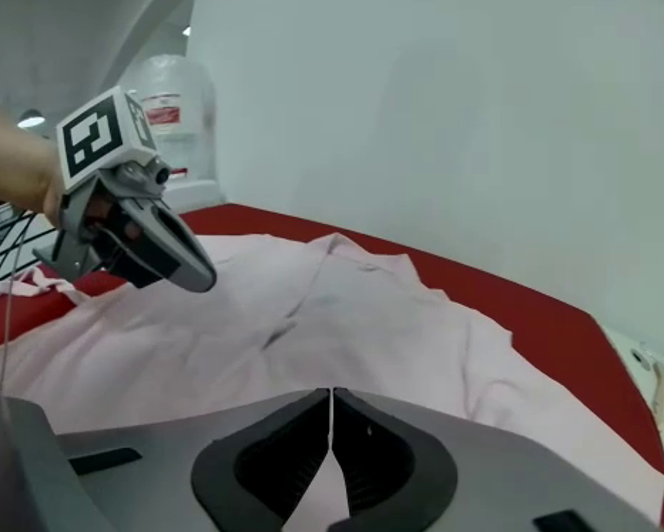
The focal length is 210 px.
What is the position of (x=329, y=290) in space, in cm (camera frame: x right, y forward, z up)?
(-0.3, 29.2, -3.3)

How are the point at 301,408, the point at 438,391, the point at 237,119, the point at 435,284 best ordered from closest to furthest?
the point at 301,408 < the point at 438,391 < the point at 435,284 < the point at 237,119

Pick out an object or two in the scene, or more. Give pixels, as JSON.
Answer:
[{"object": "cloth", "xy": [309, 508]}]

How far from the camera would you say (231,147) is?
705 millimetres

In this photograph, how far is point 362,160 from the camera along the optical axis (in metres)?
0.51

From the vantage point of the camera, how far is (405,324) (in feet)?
0.78

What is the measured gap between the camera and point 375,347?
7.99 inches

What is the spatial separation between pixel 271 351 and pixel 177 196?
71.8 centimetres

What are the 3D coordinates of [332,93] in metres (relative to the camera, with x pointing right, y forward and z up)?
(0.003, 0.477, 0.442)

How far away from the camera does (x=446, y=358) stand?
192 mm

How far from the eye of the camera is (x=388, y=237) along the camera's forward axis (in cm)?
53.4

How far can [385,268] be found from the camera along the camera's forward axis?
366 millimetres

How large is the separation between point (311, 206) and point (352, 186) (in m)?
0.14

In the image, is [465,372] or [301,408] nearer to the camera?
[301,408]

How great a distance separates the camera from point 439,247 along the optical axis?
47.7 cm

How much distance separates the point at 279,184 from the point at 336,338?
1.902ft

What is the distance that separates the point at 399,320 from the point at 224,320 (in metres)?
0.20

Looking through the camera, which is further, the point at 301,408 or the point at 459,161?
the point at 459,161
